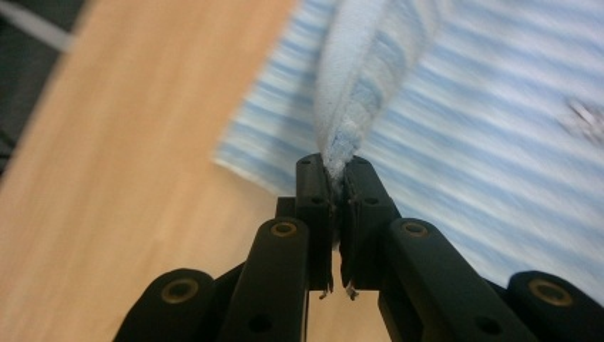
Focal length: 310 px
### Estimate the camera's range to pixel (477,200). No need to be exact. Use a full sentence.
Measured from the camera, pixel (477,200) is 21 centimeters away.

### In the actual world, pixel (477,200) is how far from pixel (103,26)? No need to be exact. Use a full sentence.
From pixel (477,200) to pixel (103,26) it is 37 centimeters.

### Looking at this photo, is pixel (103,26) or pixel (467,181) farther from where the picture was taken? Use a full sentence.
Measured from the camera, the farther of pixel (103,26) and pixel (467,181) is pixel (103,26).

